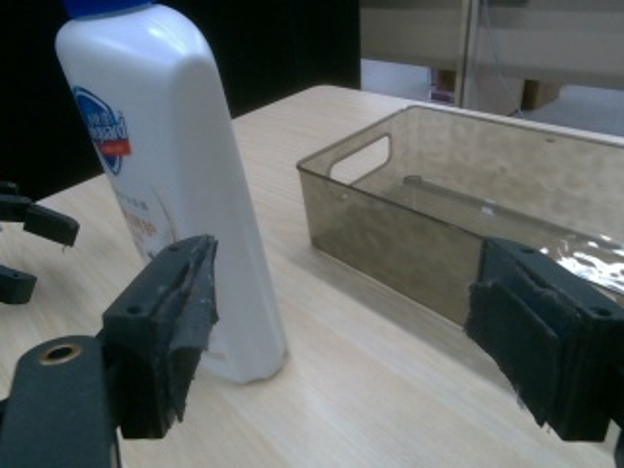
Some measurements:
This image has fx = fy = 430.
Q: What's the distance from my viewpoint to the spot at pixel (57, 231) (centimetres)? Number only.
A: 34.6
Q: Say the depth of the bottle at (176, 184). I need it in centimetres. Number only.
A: 17.7
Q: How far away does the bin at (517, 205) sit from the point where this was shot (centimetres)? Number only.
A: 37.5
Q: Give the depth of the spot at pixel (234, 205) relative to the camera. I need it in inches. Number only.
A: 7.7
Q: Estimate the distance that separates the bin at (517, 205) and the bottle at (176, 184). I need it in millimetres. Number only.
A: 309
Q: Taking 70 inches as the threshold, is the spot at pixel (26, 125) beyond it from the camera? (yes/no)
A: no
